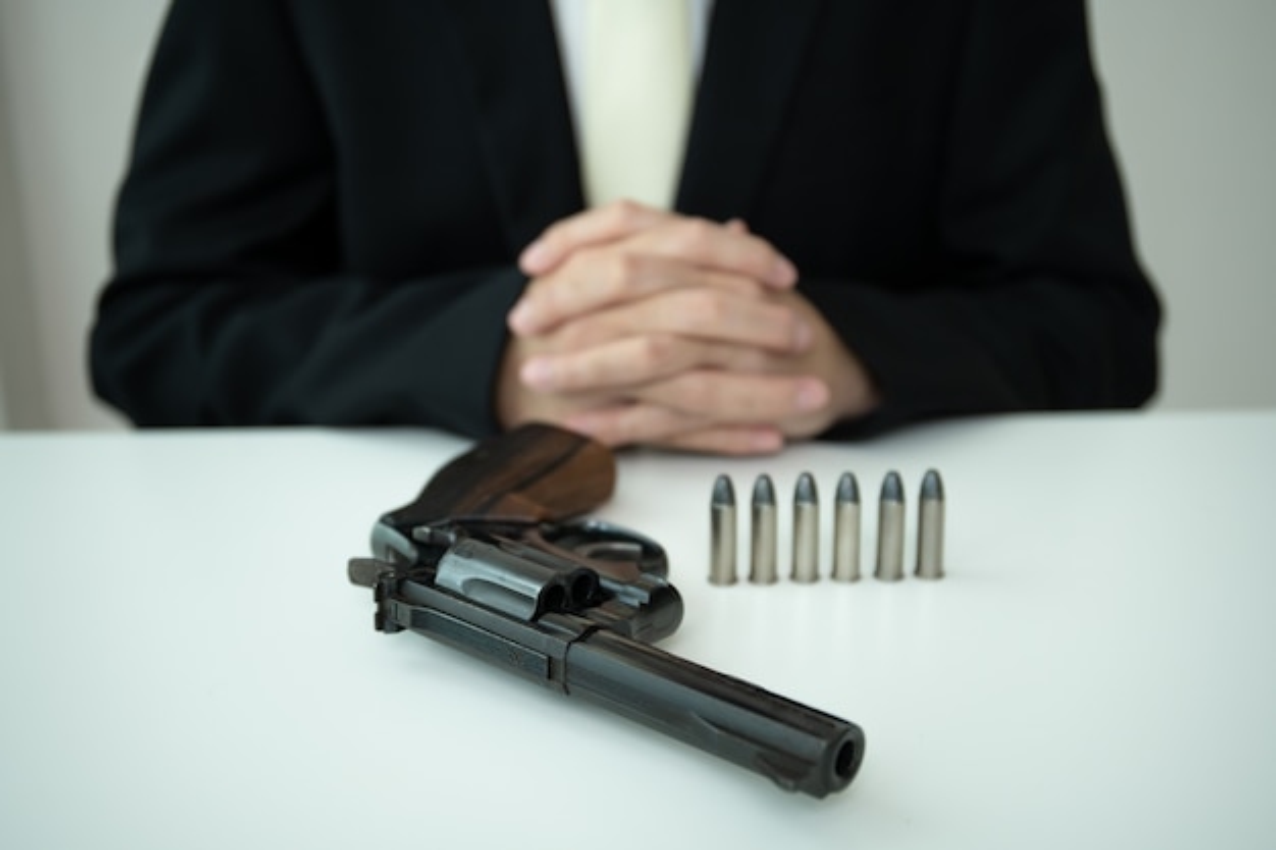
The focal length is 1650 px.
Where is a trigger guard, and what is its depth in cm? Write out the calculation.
Position in the image: (608, 547)
Endpoints: (541, 528), (667, 563)
Size in pixels = sqrt((667 - 541)**2 + (563 - 528)**2) = 131 px
Actual size ~ 4.7 cm
Depth = focal length * actual size / size in pixels = 1650 * 4.7 / 131 = 59.2 cm
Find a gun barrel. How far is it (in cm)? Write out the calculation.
Position in the image: (716, 712)
Endpoints: (567, 653), (859, 767)
Size in pixels = sqrt((859 - 567)**2 + (767 - 653)**2) = 313 px
Actual size ~ 8.7 cm
Depth = focal length * actual size / size in pixels = 1650 * 8.7 / 313 = 45.9 cm
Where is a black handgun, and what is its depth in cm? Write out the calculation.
Position in the image: (577, 604)
Endpoints: (418, 498), (846, 783)
Size in pixels = sqrt((846 - 418)**2 + (783 - 498)**2) = 514 px
Actual size ~ 16.3 cm
Depth = focal length * actual size / size in pixels = 1650 * 16.3 / 514 = 52.3 cm
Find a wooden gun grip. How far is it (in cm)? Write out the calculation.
Position in the image: (516, 480)
Endpoints: (386, 516), (614, 459)
Size in pixels = sqrt((614 - 386)**2 + (516 - 459)**2) = 235 px
Actual size ~ 9.0 cm
Depth = focal length * actual size / size in pixels = 1650 * 9.0 / 235 = 63.2 cm
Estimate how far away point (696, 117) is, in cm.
84.5
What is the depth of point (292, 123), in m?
0.901
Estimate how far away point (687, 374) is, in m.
0.727
